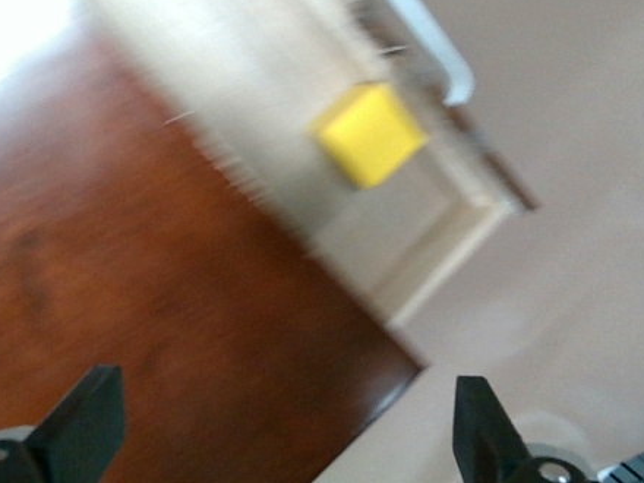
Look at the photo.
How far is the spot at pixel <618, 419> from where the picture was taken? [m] around 0.742 m
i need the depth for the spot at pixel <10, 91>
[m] around 0.257 m
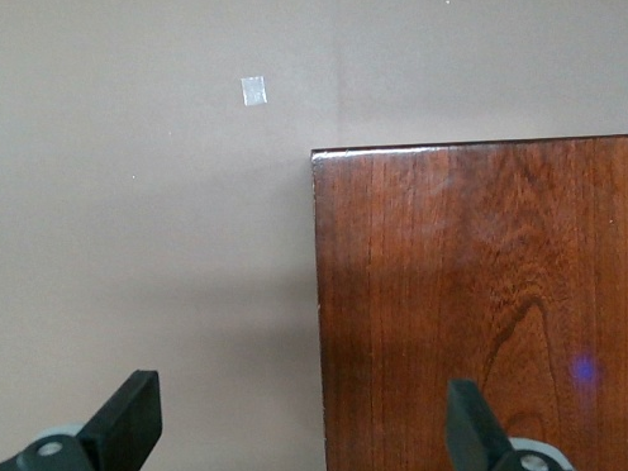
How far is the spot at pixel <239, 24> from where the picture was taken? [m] around 0.531 m
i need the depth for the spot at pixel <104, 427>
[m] around 0.113 m
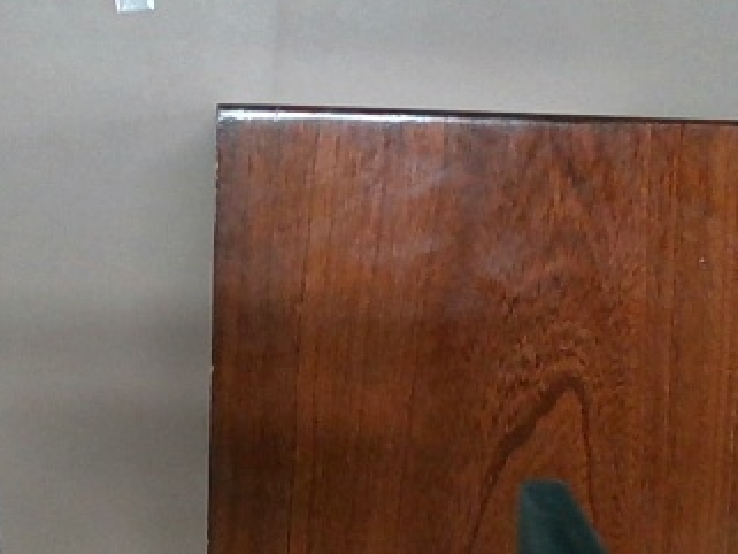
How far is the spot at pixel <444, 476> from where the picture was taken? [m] around 0.405 m
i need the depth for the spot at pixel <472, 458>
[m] around 0.406 m
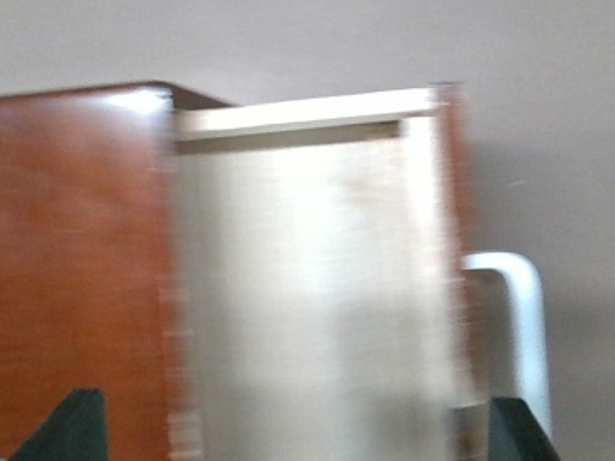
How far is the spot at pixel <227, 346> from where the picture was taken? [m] around 0.363 m
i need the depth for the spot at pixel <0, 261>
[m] around 0.285 m
